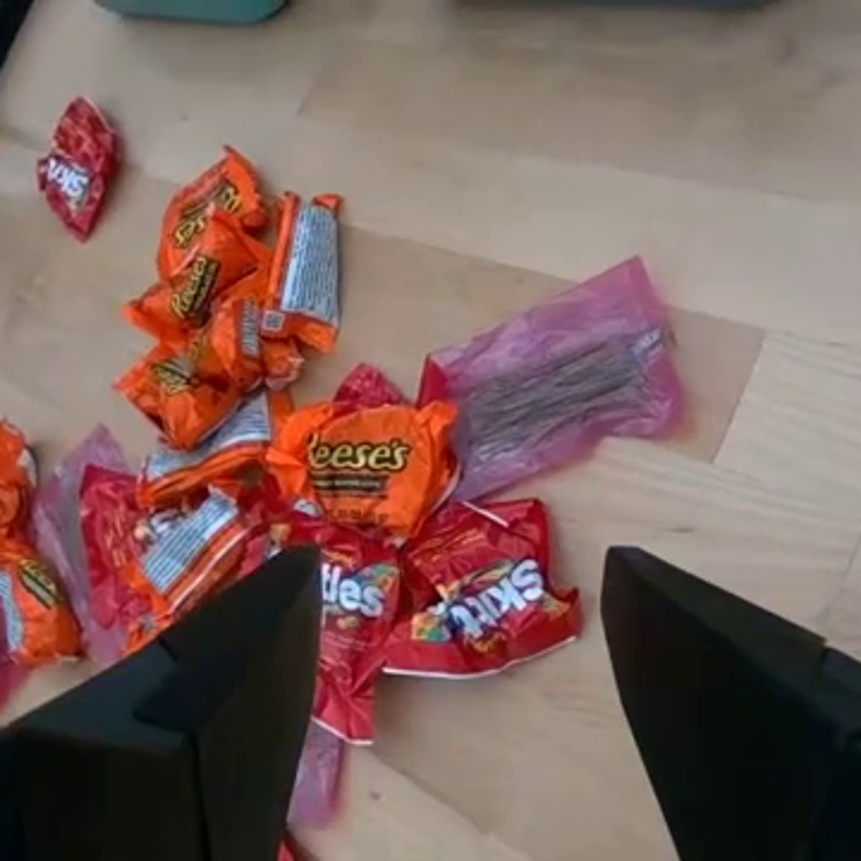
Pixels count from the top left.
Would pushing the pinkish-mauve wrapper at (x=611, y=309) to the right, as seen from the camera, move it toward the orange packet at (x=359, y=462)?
no
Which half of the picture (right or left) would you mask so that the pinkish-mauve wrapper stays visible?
left
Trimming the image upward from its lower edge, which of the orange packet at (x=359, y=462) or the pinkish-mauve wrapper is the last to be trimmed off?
the pinkish-mauve wrapper
